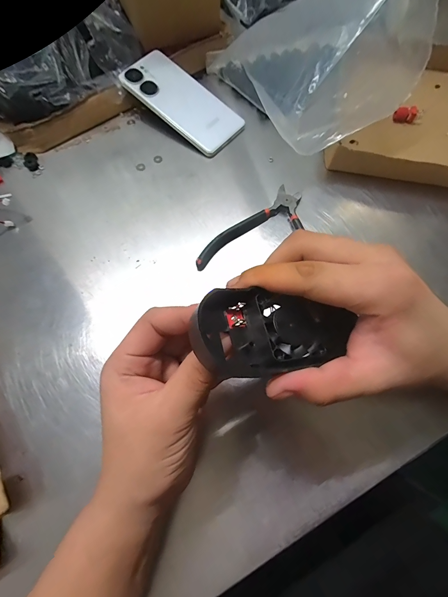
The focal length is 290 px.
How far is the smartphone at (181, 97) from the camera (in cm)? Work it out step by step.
Opposite edges: (133, 63), (228, 142)
True span across the line of sight ≈ 16.1 cm
Span in pixels = √((228 − 133)² + (142 − 63)²) = 124 px
Depth = focal length × true span / span in pixels = 290 × 16.1 / 124 = 37.7 cm
